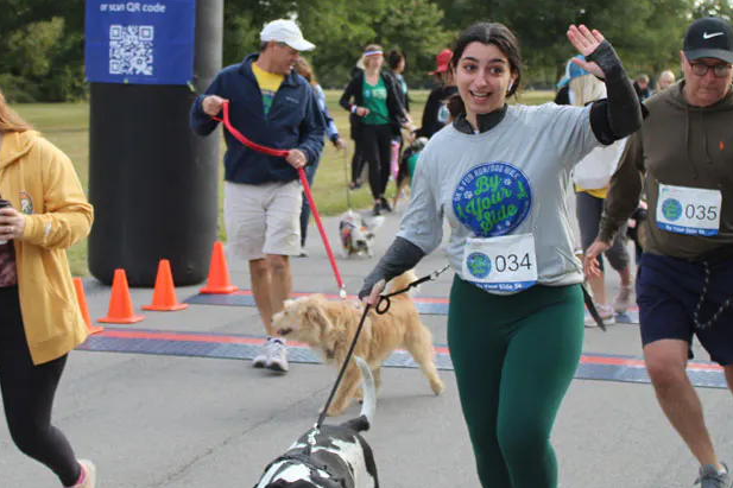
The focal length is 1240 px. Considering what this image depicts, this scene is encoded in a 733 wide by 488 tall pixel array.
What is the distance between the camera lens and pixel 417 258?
4.05 metres

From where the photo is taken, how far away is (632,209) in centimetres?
514

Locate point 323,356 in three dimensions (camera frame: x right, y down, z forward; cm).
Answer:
(-22, 58, 647)

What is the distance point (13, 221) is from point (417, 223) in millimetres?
1303

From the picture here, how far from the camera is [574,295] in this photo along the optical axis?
3969 millimetres

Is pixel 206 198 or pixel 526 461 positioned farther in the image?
pixel 206 198

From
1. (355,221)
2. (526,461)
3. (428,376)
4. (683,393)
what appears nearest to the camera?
(526,461)

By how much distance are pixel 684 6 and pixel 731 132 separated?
57.2 metres

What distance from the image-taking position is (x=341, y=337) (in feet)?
20.9

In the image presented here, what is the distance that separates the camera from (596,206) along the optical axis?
8803 millimetres

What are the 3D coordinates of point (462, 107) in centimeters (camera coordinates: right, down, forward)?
(34, -48, 437)

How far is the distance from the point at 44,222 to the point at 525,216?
1.58 meters

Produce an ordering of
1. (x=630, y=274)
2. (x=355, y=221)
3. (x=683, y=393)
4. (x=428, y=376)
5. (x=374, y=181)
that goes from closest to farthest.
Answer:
1. (x=683, y=393)
2. (x=428, y=376)
3. (x=630, y=274)
4. (x=355, y=221)
5. (x=374, y=181)

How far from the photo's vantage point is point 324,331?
633 cm

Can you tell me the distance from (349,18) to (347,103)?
74.1ft

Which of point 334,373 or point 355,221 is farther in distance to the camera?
point 355,221

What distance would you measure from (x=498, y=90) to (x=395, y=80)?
443 inches

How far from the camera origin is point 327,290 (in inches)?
395

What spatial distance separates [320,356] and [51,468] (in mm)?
2191

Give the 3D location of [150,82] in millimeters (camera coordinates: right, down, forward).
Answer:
(-1710, -1277, 9732)

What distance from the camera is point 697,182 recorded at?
469 centimetres

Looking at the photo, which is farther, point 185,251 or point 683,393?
point 185,251

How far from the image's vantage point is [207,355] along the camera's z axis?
25.6 feet
